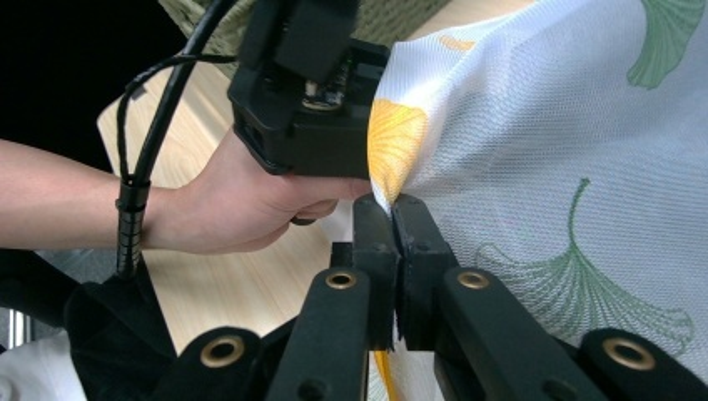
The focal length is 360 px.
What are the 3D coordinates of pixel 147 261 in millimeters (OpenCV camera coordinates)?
(-180, 54, 315)

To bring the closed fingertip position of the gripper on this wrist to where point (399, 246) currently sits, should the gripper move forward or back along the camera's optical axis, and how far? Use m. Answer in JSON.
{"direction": "back", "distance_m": 0.028}

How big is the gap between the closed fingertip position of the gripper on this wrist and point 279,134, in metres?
0.057

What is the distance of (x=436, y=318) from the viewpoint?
0.077m

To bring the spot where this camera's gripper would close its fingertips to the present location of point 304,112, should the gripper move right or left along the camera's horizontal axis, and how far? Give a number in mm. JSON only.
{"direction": "left", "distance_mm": 28}

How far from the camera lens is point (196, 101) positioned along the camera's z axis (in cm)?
42.7

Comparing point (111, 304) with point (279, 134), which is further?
point (111, 304)

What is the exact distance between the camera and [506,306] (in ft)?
0.203

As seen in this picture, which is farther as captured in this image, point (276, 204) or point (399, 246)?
point (276, 204)

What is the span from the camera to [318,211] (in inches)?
7.98

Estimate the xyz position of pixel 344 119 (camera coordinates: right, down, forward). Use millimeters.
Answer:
(-4, -33, 148)

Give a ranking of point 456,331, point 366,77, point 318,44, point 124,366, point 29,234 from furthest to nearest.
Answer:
point 124,366 > point 29,234 > point 366,77 > point 318,44 > point 456,331

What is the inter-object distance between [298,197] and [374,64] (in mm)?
76

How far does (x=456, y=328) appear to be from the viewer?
6.3 centimetres

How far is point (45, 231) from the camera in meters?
0.236

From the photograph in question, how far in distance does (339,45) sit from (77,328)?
0.363 m

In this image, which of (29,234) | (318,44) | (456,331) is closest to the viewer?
(456,331)

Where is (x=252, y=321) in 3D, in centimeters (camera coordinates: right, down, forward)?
(-7.0, 8.5, 25.2)

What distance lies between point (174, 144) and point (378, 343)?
1.256ft

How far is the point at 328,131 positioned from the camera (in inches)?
5.66

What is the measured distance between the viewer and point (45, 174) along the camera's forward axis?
0.761 feet

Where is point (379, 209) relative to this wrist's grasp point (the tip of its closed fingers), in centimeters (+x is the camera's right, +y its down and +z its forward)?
(-0.1, -0.4, -1.0)

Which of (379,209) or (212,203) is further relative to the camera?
(212,203)

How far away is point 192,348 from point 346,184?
119mm

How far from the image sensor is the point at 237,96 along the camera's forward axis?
0.480 feet

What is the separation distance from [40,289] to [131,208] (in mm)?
386
